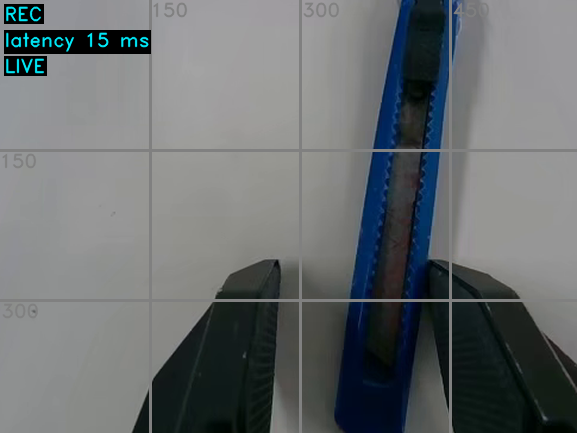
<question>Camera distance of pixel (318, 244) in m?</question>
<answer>0.099</answer>
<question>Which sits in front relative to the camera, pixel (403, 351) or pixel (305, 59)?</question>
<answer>pixel (403, 351)</answer>
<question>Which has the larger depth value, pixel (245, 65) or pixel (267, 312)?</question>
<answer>pixel (245, 65)</answer>
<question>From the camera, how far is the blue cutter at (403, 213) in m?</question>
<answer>0.096</answer>
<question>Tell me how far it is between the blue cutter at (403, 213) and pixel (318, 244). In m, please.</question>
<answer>0.019</answer>
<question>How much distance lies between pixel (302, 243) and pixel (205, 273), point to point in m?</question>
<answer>0.022</answer>
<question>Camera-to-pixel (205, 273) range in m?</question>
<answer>0.102</answer>
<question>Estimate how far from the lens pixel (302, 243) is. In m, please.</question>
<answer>0.099</answer>
